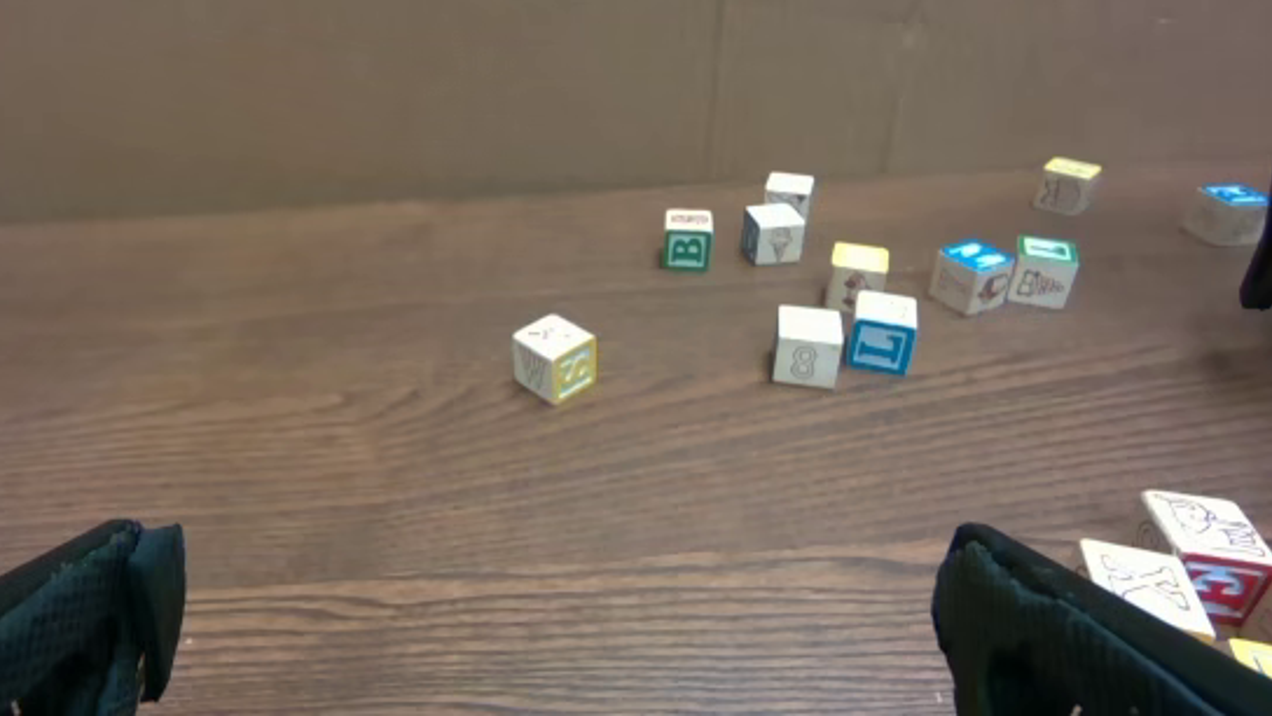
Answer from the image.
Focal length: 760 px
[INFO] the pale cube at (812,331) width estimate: 3.0 centimeters
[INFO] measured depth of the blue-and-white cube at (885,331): 38.1 centimeters
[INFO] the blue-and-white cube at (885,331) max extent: 4.1 centimeters
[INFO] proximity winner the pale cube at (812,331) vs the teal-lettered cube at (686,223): The pale cube
